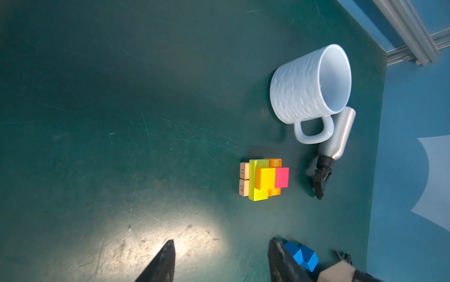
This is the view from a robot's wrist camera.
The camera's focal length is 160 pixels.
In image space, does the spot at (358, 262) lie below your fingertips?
Yes
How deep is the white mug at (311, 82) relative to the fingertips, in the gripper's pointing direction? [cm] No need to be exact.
17 centimetres
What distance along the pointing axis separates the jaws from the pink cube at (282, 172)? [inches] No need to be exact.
6 inches
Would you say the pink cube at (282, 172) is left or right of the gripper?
Right
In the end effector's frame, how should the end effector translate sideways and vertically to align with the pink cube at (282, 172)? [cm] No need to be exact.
10 centimetres to the right and 5 centimetres down
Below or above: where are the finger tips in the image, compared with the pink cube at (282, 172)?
Below
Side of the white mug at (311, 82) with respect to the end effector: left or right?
Right
